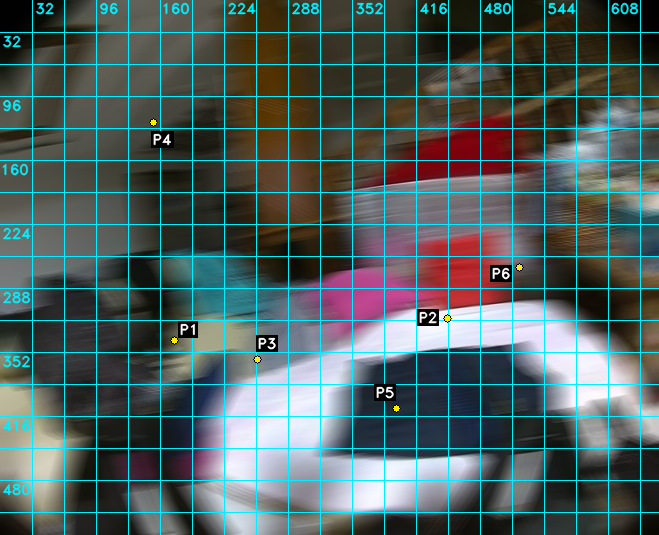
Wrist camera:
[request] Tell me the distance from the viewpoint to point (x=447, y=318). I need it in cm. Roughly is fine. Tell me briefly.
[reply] Point (x=447, y=318) has a depth from the camera of 90 cm.
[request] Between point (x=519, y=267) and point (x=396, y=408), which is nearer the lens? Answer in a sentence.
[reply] For point (x=396, y=408) versus point (x=519, y=267), closer to the camera is point (x=396, y=408).
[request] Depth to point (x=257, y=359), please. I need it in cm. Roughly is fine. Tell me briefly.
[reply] The photo places point (x=257, y=359) at a depth of 83 cm.
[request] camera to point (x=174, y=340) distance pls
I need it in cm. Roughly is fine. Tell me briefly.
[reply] The range from the camera to point (x=174, y=340) is 67 cm.
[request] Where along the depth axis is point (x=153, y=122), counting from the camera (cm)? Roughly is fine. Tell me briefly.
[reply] In camera coordinates, point (x=153, y=122) has a depth of 211 cm.
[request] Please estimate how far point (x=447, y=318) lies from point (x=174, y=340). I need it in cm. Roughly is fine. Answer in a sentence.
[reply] A string stretched from point (x=447, y=318) to point (x=174, y=340) would measure 97 cm.
